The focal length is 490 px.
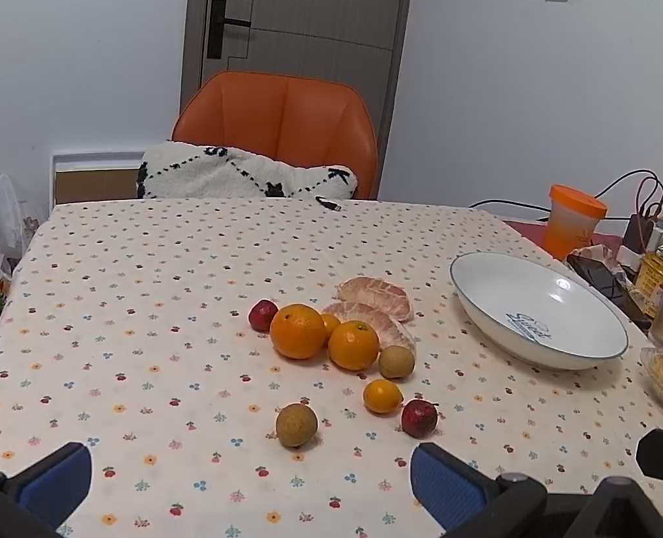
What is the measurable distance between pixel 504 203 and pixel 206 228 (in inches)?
45.86

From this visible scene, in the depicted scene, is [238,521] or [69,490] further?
[238,521]

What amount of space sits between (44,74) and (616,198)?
1.861 m

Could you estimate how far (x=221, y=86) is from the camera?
1106 mm

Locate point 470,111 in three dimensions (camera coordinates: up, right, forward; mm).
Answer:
(555, 494, 1588)

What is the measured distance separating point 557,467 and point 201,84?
5.765ft

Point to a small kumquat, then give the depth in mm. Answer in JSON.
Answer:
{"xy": [381, 396], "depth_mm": 324}

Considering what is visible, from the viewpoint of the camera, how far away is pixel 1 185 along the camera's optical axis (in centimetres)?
134.9

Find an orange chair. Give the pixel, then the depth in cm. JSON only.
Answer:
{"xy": [277, 125], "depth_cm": 114.8}

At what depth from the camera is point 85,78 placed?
5.002 feet

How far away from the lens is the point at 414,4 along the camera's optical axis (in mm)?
1810

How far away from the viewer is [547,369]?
16.67 inches

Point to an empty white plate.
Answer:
(486, 301)

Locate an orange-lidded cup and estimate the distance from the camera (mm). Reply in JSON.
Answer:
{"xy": [574, 220], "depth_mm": 700}

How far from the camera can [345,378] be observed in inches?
14.18

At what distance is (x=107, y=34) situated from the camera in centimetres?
148.6

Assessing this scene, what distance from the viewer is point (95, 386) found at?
0.972 feet

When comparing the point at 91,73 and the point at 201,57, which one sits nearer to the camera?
the point at 91,73

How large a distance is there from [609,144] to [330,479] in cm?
119.5

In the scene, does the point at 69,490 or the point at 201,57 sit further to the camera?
the point at 201,57

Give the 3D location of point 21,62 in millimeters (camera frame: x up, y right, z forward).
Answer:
(803, -1072, 1388)
